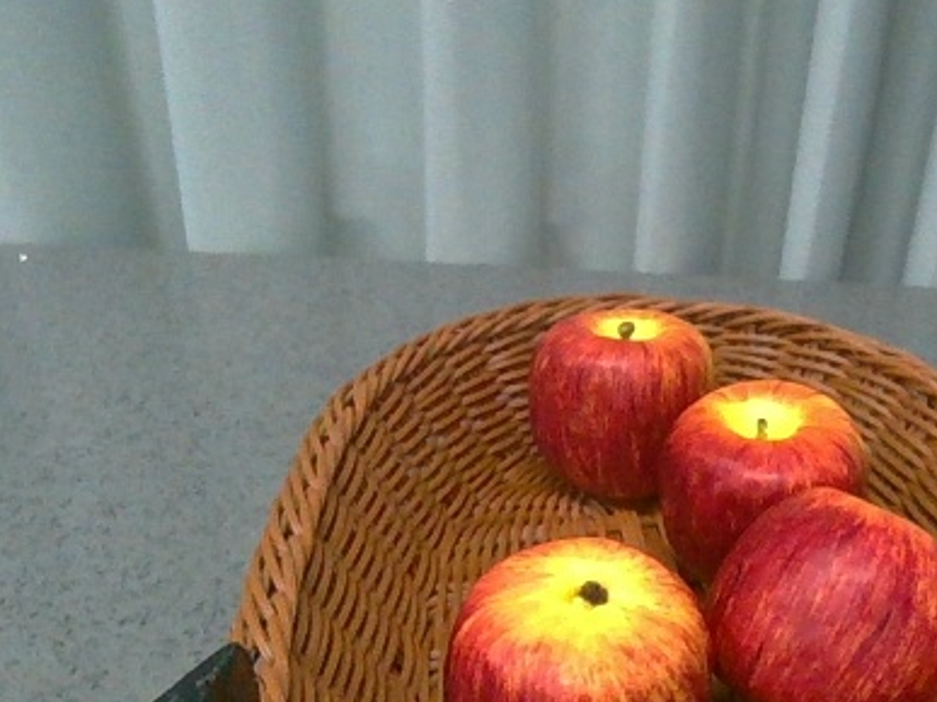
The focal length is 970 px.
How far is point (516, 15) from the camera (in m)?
0.59
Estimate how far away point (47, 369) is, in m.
0.50
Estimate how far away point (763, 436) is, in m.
0.30
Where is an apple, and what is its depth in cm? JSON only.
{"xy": [577, 654], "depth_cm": 22.0}
